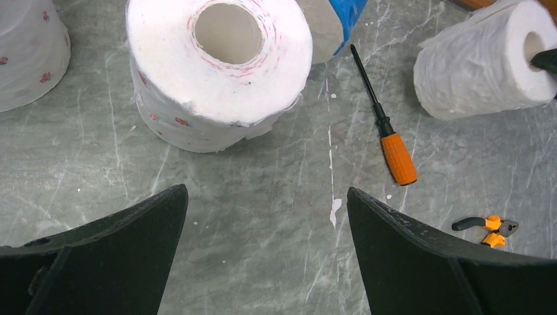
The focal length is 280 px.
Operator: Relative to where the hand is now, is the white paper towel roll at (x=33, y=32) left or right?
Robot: Left.
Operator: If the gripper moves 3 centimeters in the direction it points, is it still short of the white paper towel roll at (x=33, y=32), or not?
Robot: Yes.
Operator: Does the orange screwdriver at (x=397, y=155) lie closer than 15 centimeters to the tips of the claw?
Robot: No.
